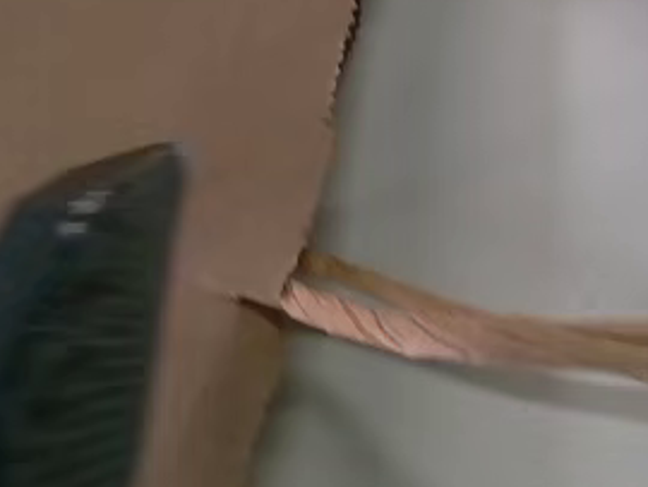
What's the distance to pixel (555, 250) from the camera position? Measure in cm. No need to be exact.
The depth of pixel (555, 250) is 13 centimeters.
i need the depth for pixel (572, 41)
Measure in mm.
The range from the camera to pixel (572, 41) is 136 millimeters.
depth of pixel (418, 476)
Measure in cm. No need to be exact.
Pixel (418, 476) has a depth from the camera of 13 centimeters.
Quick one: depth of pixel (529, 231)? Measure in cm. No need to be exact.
Pixel (529, 231) is at a depth of 13 centimeters.
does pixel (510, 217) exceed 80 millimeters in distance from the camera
Yes.
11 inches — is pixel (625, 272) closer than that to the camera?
Yes.
